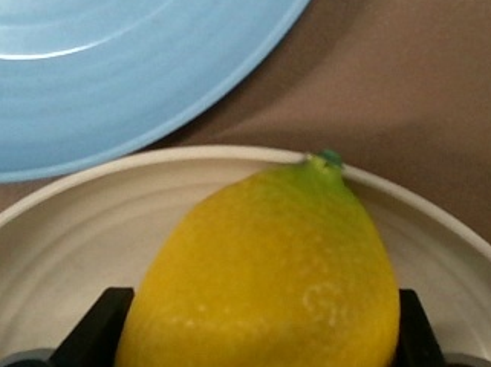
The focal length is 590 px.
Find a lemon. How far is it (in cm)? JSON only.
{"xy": [256, 354], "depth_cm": 10.8}
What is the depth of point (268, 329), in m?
0.109
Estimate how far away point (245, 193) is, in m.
0.129
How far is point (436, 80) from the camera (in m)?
0.157
